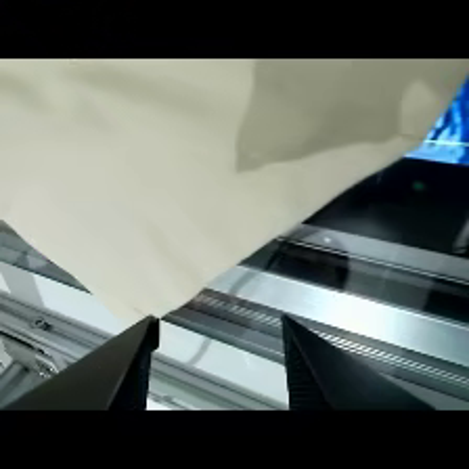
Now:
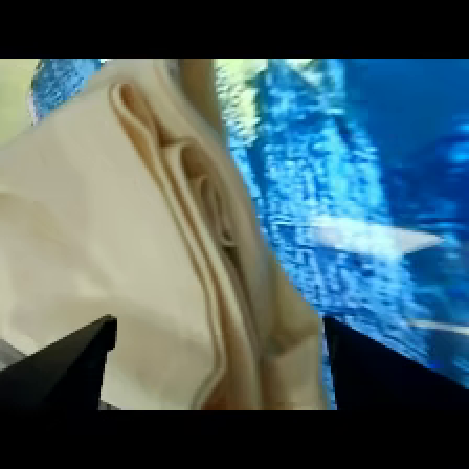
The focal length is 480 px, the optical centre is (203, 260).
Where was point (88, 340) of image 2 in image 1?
on the gripper
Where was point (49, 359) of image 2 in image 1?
on the gripper
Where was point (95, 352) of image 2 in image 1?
on the gripper
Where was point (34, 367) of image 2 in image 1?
on the gripper
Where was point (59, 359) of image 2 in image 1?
on the gripper
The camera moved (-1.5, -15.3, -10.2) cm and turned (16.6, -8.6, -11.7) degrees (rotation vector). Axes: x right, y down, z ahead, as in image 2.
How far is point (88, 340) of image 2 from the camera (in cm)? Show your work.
Match in image 1: it moves with the camera, so can't triangulate
Depth: about 14.5 cm
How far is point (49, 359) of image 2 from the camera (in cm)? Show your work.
Match in image 1: it moves with the camera, so can't triangulate
Depth: about 13.2 cm
